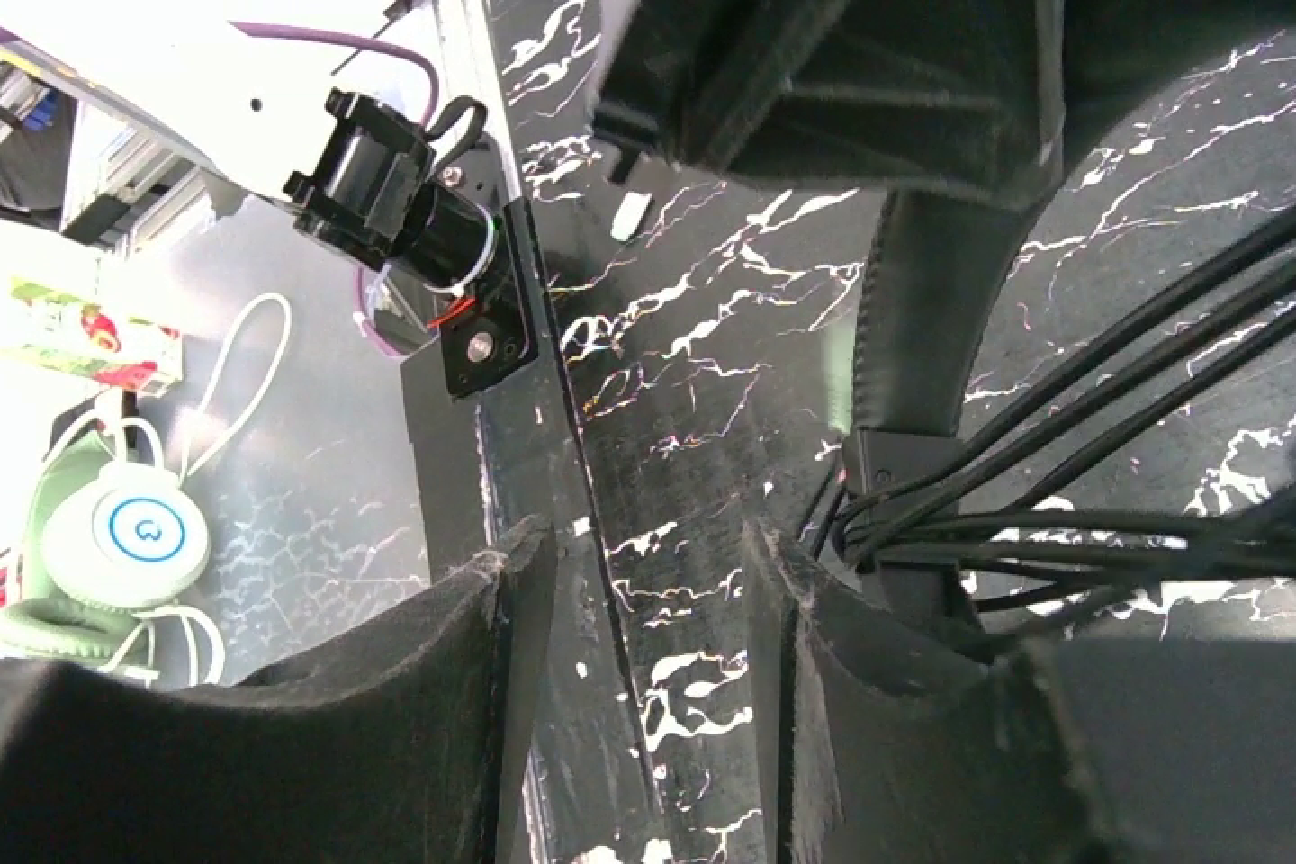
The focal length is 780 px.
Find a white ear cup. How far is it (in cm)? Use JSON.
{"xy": [125, 531], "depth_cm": 55.0}
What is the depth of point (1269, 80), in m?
0.311
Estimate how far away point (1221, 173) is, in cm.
31.1
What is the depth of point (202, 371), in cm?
68.9
